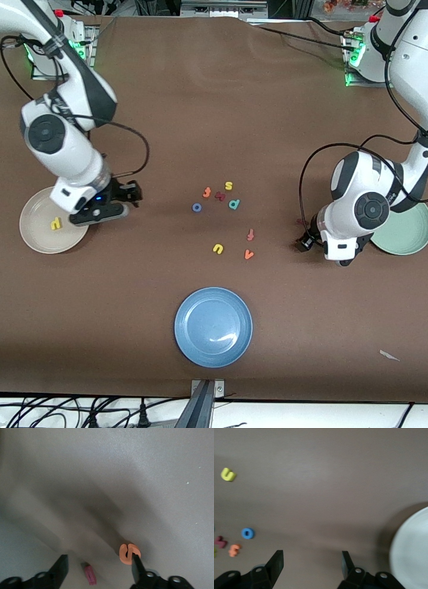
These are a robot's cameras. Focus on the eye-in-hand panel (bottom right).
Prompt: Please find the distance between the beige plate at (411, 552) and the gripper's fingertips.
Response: 19.9 centimetres.

